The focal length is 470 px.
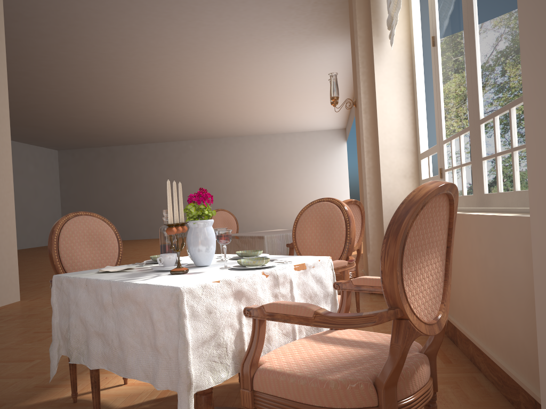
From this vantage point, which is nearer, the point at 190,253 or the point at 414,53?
the point at 190,253

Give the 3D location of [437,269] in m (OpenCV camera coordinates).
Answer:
(0.47, 0.17, 1.35)

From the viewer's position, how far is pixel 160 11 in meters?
7.19

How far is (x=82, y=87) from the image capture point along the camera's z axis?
11.0 m

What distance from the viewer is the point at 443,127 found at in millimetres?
3450

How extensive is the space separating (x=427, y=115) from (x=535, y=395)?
107 inches

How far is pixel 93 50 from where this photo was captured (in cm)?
867

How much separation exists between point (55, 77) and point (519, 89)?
10120 millimetres

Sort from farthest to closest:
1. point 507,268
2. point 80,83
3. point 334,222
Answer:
point 80,83, point 334,222, point 507,268

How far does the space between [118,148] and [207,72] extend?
428 inches

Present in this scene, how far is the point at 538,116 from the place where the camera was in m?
0.83

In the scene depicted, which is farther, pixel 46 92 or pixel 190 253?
pixel 46 92

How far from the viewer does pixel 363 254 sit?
5.11 m

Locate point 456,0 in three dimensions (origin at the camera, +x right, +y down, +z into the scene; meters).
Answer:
(1.15, -1.32, 2.97)

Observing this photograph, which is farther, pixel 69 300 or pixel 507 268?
pixel 507 268

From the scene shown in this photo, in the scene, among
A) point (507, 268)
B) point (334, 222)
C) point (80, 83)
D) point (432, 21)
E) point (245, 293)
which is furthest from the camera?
point (80, 83)

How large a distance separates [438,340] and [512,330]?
738 millimetres

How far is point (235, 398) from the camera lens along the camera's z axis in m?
2.24

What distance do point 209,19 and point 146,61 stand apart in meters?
2.39

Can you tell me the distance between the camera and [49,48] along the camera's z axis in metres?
8.41

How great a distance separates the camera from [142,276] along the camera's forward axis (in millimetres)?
1604

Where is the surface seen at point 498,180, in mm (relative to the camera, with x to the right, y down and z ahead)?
(1150, -153, 2407)

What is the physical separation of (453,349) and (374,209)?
80.4 inches
